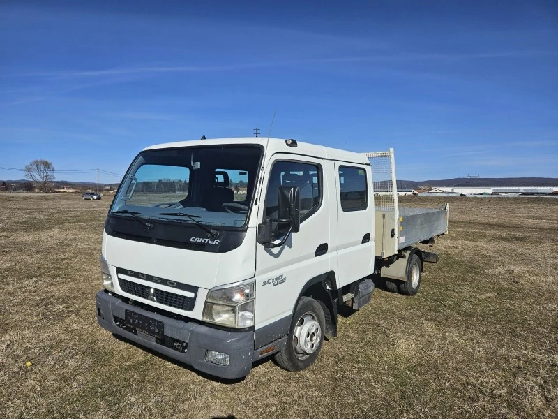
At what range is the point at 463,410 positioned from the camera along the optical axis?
3.37 meters

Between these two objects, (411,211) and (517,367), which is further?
(411,211)

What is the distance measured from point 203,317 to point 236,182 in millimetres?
1295

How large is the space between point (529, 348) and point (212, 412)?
4.07 metres

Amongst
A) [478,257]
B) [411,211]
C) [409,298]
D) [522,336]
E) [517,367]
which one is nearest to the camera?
[517,367]

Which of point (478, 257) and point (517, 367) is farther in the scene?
point (478, 257)

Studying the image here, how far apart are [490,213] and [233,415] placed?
29.2 meters

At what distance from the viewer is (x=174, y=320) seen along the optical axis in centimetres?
324

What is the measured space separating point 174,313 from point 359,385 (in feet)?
6.72

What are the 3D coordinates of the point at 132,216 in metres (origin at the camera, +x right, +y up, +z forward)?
(-1.48, -0.07, 3.64)

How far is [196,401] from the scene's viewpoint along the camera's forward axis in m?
3.38

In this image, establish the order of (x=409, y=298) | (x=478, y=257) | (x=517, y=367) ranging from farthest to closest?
(x=478, y=257) > (x=409, y=298) > (x=517, y=367)

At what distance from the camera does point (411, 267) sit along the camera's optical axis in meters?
6.66

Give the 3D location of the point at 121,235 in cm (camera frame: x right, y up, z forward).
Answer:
(-162, -27, 368)

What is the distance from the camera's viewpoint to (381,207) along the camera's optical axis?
19.5 ft

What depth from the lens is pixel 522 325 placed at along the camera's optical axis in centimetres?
541

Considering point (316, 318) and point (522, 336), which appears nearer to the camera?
point (316, 318)

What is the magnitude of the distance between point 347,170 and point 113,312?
3099 mm

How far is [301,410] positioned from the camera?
3.32 meters

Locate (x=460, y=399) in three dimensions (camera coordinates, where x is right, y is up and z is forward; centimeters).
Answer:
(179, -187, 355)

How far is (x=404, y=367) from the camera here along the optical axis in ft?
13.5

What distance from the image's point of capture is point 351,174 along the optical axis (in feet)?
15.2

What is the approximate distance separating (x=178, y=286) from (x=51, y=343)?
2563mm
